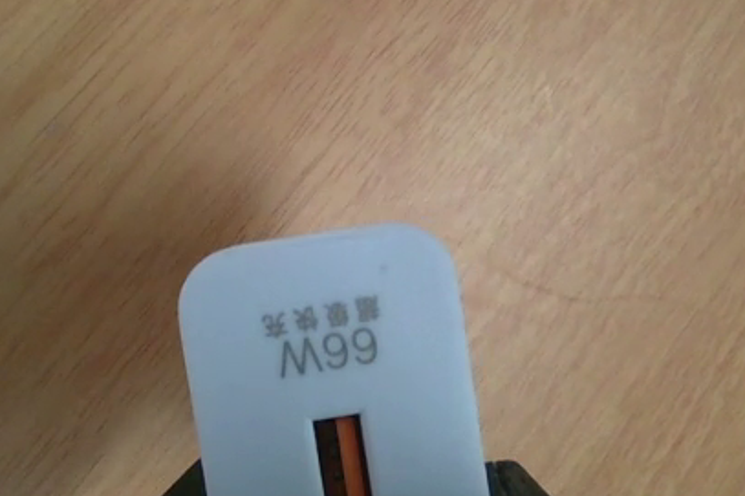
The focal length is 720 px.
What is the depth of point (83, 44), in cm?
12.8
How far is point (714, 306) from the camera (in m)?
0.194
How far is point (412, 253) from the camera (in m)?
0.073
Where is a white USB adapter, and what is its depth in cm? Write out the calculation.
Pixel: (328, 345)
Endpoints: (207, 488), (481, 448)
Size in pixels = √((481 - 207)² + (488 - 448)²) = 277 px
Actual size ≈ 2.8 cm
Depth = focal length · actual size / size in pixels = 720 · 2.8 / 277 = 7.3 cm
